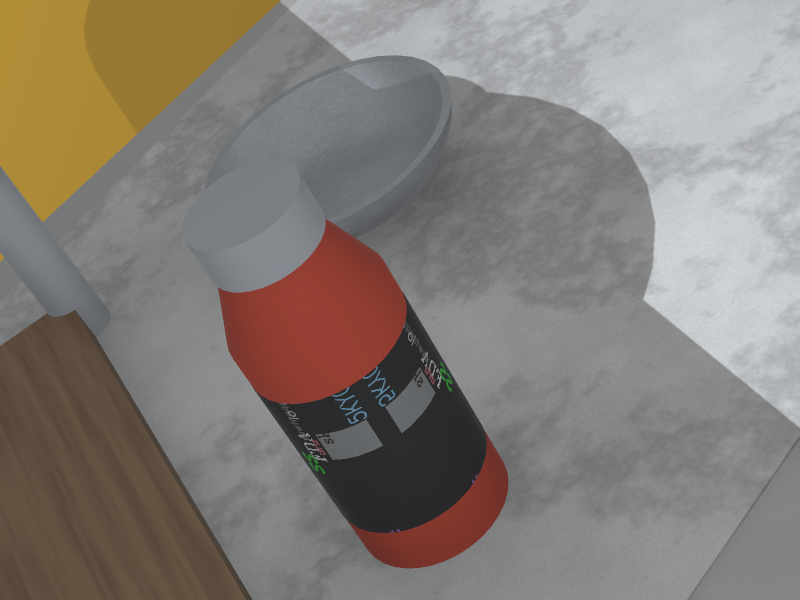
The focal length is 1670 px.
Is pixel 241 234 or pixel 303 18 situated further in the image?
pixel 303 18

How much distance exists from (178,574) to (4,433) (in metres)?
0.11

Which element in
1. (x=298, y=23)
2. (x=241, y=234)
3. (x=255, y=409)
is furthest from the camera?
(x=298, y=23)

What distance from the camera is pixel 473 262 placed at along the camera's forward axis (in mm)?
505

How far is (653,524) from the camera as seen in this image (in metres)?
0.40

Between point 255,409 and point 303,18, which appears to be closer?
point 255,409

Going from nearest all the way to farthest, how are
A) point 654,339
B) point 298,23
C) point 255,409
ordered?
1. point 654,339
2. point 255,409
3. point 298,23

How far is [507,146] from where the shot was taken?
1.774ft

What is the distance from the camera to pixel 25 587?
1.522ft

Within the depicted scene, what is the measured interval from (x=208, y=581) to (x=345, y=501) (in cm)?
4.8

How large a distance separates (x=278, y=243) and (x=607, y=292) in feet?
0.44

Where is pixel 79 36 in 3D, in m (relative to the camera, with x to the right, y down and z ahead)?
(-0.187, -0.154, 0.974)

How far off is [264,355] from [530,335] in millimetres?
112

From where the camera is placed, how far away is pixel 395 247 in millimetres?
527

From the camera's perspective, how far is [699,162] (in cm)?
49.3

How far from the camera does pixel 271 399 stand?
1.284ft

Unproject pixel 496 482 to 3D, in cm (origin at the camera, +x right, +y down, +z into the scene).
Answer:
(2.5, 4.7, 42.5)

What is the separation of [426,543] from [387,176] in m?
0.17

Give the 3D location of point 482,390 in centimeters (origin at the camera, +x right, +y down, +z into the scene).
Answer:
(2.3, 2.5, 46.2)

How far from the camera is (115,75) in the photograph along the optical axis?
1.00m

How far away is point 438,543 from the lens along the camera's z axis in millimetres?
418

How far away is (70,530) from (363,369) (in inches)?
5.27

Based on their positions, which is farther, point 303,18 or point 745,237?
point 303,18
